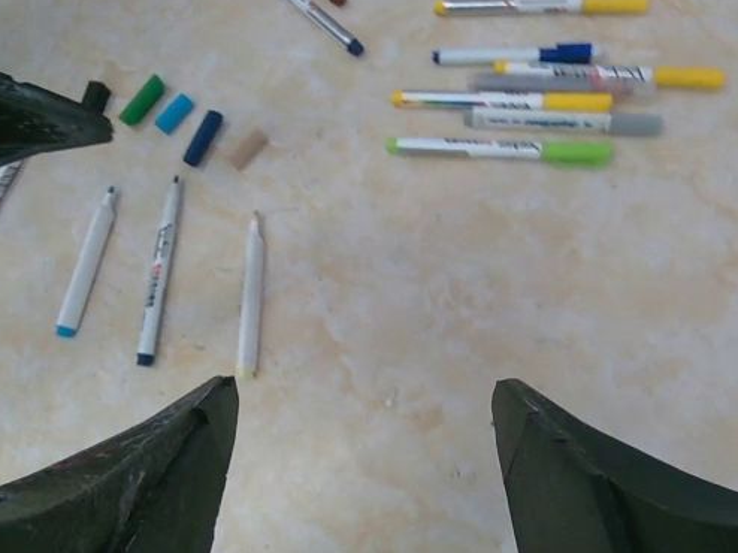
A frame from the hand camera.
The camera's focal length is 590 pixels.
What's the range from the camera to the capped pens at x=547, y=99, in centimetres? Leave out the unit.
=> 37.9
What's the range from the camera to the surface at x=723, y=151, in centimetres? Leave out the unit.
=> 35.9
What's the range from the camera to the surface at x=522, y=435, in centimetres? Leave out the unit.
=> 12.2
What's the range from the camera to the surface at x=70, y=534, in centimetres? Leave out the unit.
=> 6.6
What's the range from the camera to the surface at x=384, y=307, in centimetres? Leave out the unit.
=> 36.7
